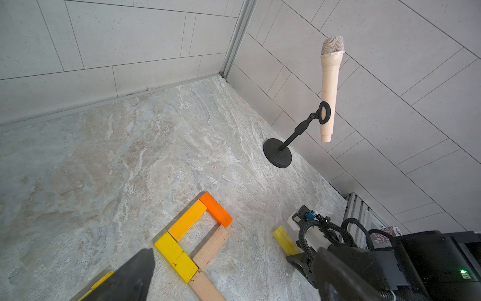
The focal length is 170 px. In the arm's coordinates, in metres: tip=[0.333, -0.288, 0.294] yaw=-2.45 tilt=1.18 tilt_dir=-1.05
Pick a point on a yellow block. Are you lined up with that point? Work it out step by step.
Yellow block: at (167, 246)
Where the gripper would land if lowered vertically: (173, 286)
Error right in the picture ≈ -0.025 m
Error up in the picture ≈ 0.057 m
Picture right, in the arm's axes = (cos(yaw), sin(yaw)) = (cos(-2.45), sin(-2.45)) = (-0.770, -0.638)
Picture up, in the arm's axes = (-sin(yaw), cos(yaw)) = (0.638, -0.770)
Move = error right * picture right + error up * picture up = -0.025 * (-0.770, -0.638) + 0.057 * (0.638, -0.770) = (0.056, -0.028) m
Goal = tip + move = (0.333, -0.288) + (0.056, -0.028) = (0.389, -0.316) m
Distance to move = sqrt(0.056^2 + (-0.028)^2) = 0.063 m
Lined up (within 0.02 m)? 0.063 >= 0.02, so no
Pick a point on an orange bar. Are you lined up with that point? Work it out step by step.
Orange bar: at (216, 210)
Where the gripper would land if lowered vertically: (173, 286)
Error right in the picture ≈ 0.065 m
Error up in the picture ≈ 0.136 m
Picture right, in the arm's axes = (cos(yaw), sin(yaw)) = (cos(-2.45), sin(-2.45)) = (-0.770, -0.638)
Picture up, in the arm's axes = (-sin(yaw), cos(yaw)) = (0.638, -0.770)
Move = error right * picture right + error up * picture up = 0.065 * (-0.770, -0.638) + 0.136 * (0.638, -0.770) = (0.037, -0.146) m
Goal = tip + move = (0.333, -0.288) + (0.037, -0.146) = (0.370, -0.434) m
Distance to move = sqrt(0.037^2 + (-0.146)^2) = 0.151 m
Lined up (within 0.02 m)? 0.151 >= 0.02, so no
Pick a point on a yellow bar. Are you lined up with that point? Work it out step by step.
Yellow bar: at (284, 240)
Where the gripper would land if lowered vertically: (173, 286)
Error right in the picture ≈ 0.250 m
Error up in the picture ≈ 0.093 m
Picture right, in the arm's axes = (cos(yaw), sin(yaw)) = (cos(-2.45), sin(-2.45)) = (-0.770, -0.638)
Picture up, in the arm's axes = (-sin(yaw), cos(yaw)) = (0.638, -0.770)
Move = error right * picture right + error up * picture up = 0.250 * (-0.770, -0.638) + 0.093 * (0.638, -0.770) = (-0.133, -0.231) m
Goal = tip + move = (0.333, -0.288) + (-0.133, -0.231) = (0.200, -0.519) m
Distance to move = sqrt((-0.133)^2 + (-0.231)^2) = 0.267 m
Lined up (within 0.02 m)? 0.267 >= 0.02, so no
